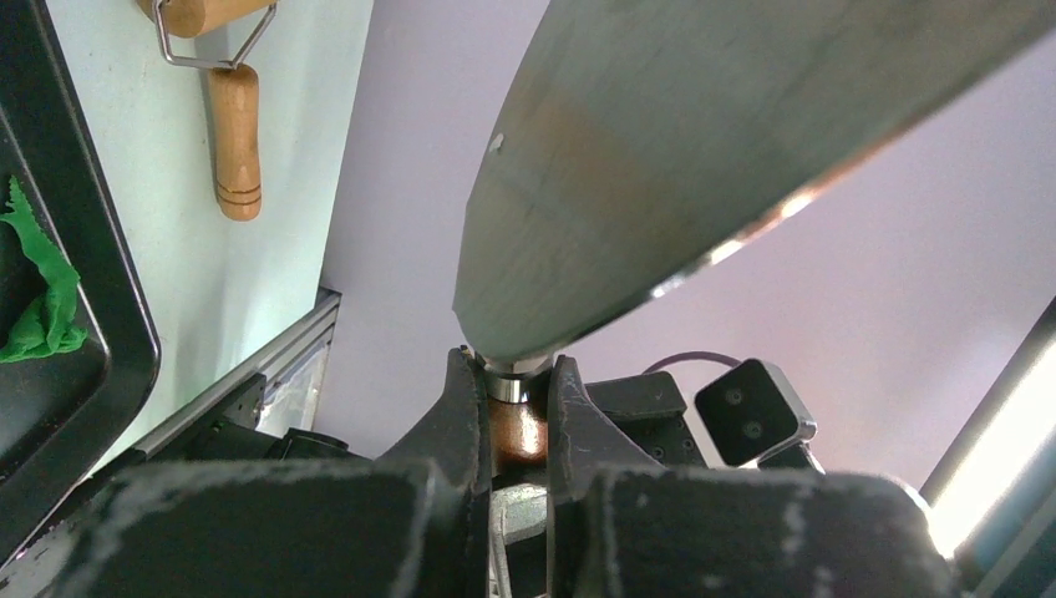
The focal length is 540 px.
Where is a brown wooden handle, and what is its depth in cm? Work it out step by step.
Location: (232, 84)
Endpoints: (214, 144), (256, 141)
Span in the image = sqrt((256 - 214)^2 + (144 - 141)^2) = 42 px
Real span: about 2.7 cm
Depth = focal length * real span / span in the image = 540 * 2.7 / 42 = 34.7 cm
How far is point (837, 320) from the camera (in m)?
0.718
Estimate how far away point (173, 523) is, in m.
0.032
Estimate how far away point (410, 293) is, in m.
0.755
